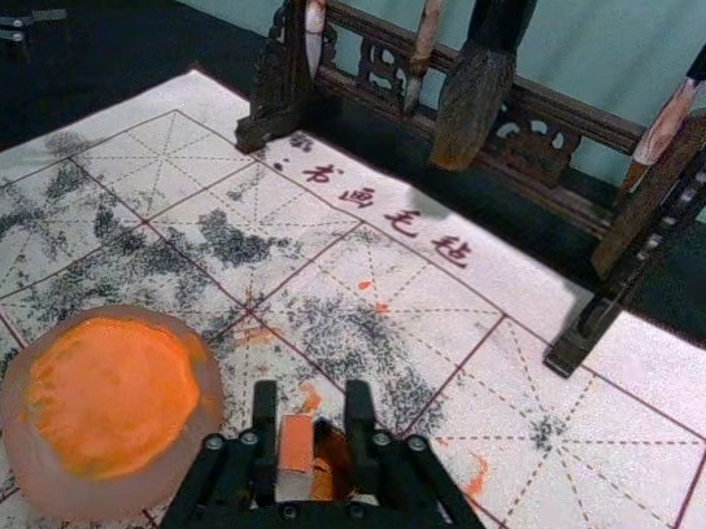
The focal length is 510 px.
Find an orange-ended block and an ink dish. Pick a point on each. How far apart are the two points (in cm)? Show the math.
Orange-ended block: pixel (297, 446), depth: about 14.1 cm
Ink dish: pixel (113, 411), depth: about 21.7 cm
Difference in the image plane: about 7.9 cm
Depth difference = 21.7 - 14.1 = 7.6 cm
Distance = sqrt(difference in the image plane^2 + depth difference^2) = sqrt(7.9^2 + 7.6^2) = 11.0 cm
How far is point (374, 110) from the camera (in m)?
0.330
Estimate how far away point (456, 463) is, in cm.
22.0
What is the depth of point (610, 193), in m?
0.352
